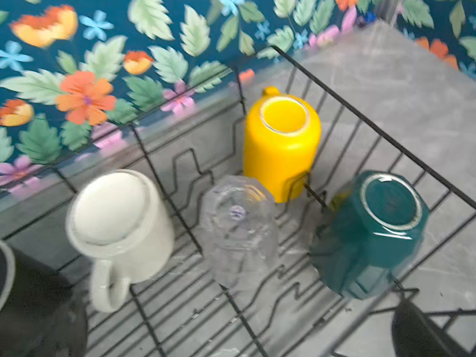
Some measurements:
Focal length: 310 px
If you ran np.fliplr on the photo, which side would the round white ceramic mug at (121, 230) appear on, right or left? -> right
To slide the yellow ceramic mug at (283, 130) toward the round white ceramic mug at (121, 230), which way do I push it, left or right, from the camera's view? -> left
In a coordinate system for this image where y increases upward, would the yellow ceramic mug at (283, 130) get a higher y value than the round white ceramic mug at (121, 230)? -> yes
